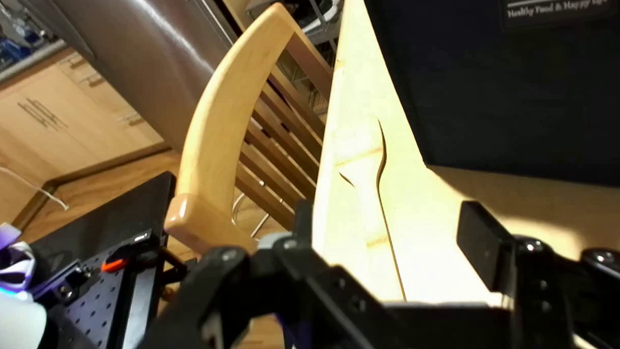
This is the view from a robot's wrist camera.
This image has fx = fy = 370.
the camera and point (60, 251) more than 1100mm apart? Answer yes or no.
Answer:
No.
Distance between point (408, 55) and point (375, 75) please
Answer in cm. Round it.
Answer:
26cm.
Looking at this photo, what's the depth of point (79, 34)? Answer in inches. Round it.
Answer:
55in.
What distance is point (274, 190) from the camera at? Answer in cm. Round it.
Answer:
53cm.
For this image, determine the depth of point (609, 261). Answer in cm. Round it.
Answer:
11cm.
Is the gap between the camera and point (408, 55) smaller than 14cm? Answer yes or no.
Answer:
No.
